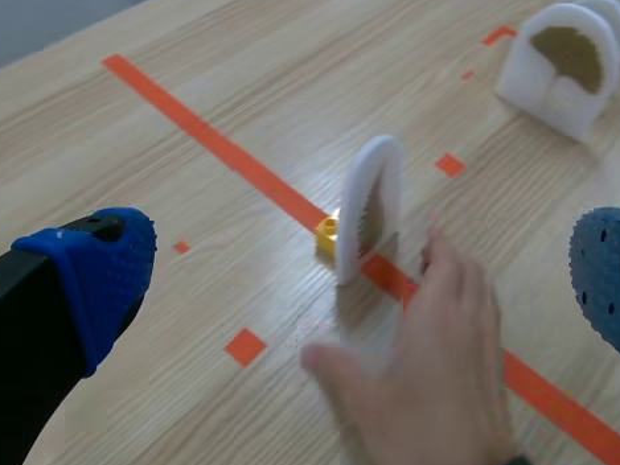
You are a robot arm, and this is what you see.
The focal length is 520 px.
**Question:** Which sits in front relative to the camera, point (413,463) or point (127,134)?
(1) point (127,134)
(2) point (413,463)
**Answer:** 2

**Question:** Which sits in front relative to the camera, point (21,387) or point (435,324)?
(1) point (21,387)
(2) point (435,324)
**Answer:** 1

**Question:** Which sits in front relative to the camera, point (113,245) or point (528,172)?
(1) point (528,172)
(2) point (113,245)
**Answer:** 2

**Question:** How far into the scene is point (495,136), counting from the camera?
(1) 1604 millimeters
(2) 433 millimeters
(3) 834 millimeters
**Answer:** 2

**Question:** What is the distance between point (495,136) and point (528,172), measured point to point?
(1) 45 millimeters
(2) 26 millimeters
(3) 76 millimeters
**Answer:** 1

**Question:** Can you estimate how far point (21,387) is from point (435,324)?
(1) 104 millimeters
(2) 223 millimeters
(3) 153 millimeters
**Answer:** 2

